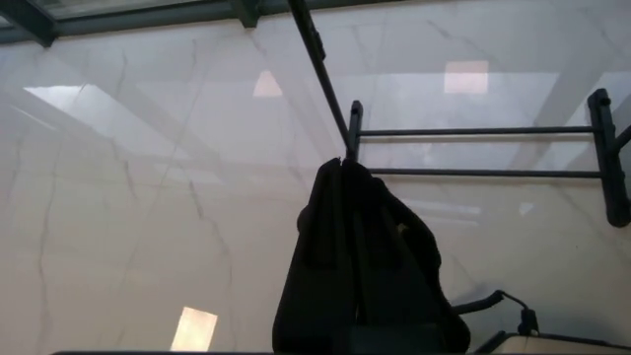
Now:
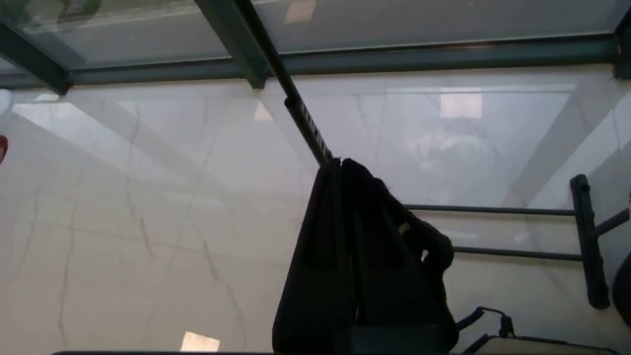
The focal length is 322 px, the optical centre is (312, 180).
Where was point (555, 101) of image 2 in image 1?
[570, 18]
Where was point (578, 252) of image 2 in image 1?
[596, 169]
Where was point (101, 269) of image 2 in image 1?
[82, 213]
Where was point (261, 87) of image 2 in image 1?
[254, 26]
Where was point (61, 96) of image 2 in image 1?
[46, 48]
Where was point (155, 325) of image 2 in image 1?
[136, 266]
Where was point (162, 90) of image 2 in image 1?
[150, 36]
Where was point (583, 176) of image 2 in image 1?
[603, 90]
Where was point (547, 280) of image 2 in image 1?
[561, 200]
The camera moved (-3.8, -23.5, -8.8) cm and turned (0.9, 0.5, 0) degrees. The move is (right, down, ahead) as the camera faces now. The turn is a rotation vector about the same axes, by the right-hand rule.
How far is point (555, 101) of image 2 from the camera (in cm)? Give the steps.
Match in image 1: (570, 18)
Lens distortion: small
Corrected for the turn = (570, 18) rotated by (-0.9, -0.5, 0) degrees = (563, 25)
Disparity in y = 25 - 101 = -76 px
Pixels from centre = 25 - 180 = -155 px
Depth = (focal length × move down - pixels from centre × move ahead) / disparity = (322 × (-23.5) - (-155) × (-8.8)) / (-76) = (-7567 - 1364) / (-76) = -8931 / (-76) = 117.5 cm
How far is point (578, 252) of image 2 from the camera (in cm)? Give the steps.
Match in image 1: (596, 169)
Lens distortion: small
Corrected for the turn = (596, 169) rotated by (-0.9, -0.5, 0) degrees = (591, 174)
Disparity in y = 174 - 252 = -78 px
Pixels from centre = 174 - 180 = -6 px
Depth = (focal length × move down - pixels from centre × move ahead) / disparity = (322 × (-23.5) - (-6) × (-8.8)) / (-78) = (-7567 - 52.8) / (-78) = -7619.8 / (-78) = 97.7 cm
